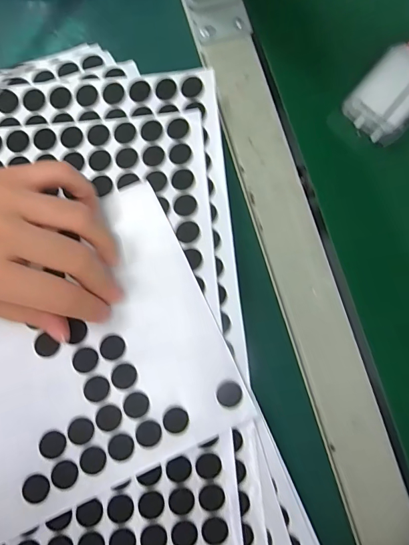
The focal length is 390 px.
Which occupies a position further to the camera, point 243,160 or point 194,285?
point 243,160

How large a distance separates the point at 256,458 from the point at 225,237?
129 millimetres

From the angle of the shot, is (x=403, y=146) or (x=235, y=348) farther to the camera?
(x=403, y=146)

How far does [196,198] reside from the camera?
237 millimetres

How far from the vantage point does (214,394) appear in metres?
0.236

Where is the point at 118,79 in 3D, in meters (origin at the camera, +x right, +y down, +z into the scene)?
(-0.055, -0.125, 0.227)

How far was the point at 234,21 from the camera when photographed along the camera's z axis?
261mm

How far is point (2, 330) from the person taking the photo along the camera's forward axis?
218 millimetres

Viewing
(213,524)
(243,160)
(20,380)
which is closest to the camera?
(20,380)

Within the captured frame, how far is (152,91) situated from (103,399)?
189mm

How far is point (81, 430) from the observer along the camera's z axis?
0.222 metres

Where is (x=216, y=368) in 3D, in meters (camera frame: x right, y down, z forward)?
(0.005, 0.052, 0.235)

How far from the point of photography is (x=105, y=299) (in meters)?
0.216

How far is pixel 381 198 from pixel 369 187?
31 millimetres

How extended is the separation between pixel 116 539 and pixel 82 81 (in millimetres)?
268

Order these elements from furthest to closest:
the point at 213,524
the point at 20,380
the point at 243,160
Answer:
1. the point at 243,160
2. the point at 213,524
3. the point at 20,380

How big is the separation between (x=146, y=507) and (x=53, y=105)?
0.243m

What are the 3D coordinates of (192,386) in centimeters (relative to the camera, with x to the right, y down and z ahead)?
(-0.9, 6.2, 23.3)

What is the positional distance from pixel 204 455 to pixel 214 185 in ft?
0.518

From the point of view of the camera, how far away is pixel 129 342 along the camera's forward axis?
228 millimetres

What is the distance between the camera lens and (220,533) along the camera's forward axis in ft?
0.786

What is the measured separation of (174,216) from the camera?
9.25 inches

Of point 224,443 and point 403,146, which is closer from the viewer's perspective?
point 224,443
